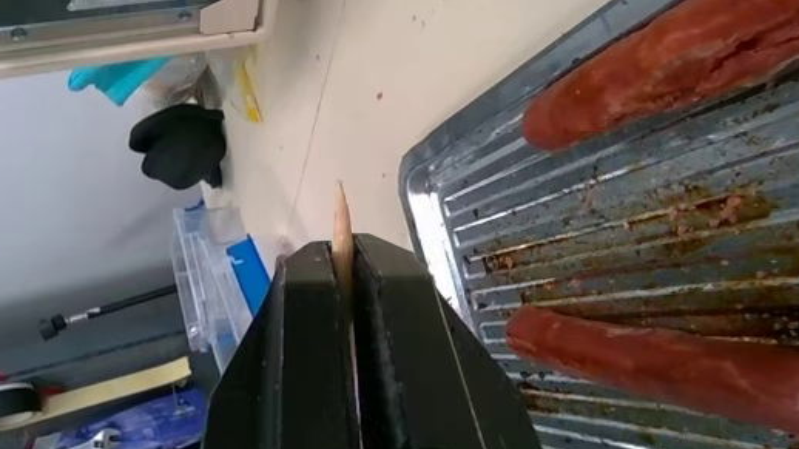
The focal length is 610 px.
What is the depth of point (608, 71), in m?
0.14
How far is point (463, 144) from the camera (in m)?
0.24
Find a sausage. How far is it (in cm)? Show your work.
Position in the image: (727, 39)
Edge pixels: (661, 14), (715, 95)
Size in the image = √((715 − 661)² + (95 − 14)²) = 97 px
Real size ≈ 2.0 cm
Depth = focal length × real size ÷ size in the image = 610 × 2.0 ÷ 97 = 12.6 cm
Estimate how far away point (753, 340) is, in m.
0.14
